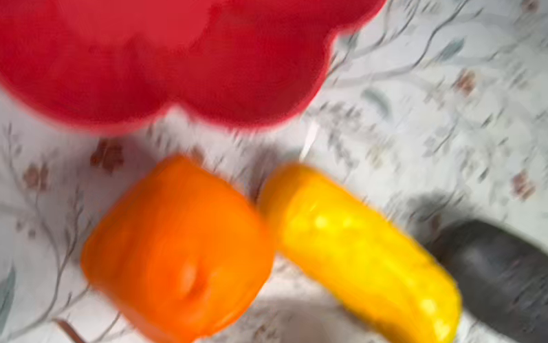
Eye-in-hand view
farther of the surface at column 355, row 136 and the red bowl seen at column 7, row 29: The surface at column 355, row 136.
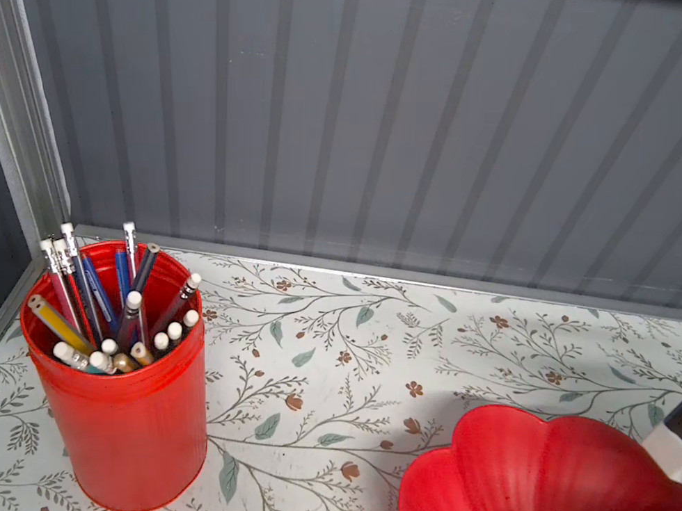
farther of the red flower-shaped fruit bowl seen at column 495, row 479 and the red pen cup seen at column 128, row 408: The red flower-shaped fruit bowl.
